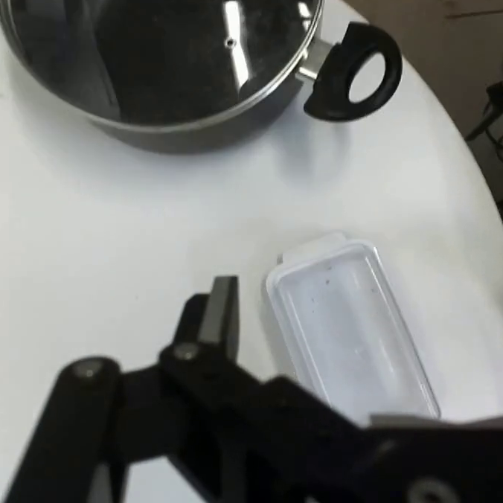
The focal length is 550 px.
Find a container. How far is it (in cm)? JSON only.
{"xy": [353, 332], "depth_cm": 47.9}
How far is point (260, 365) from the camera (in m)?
0.484
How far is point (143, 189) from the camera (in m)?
0.515
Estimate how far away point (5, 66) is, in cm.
54.2
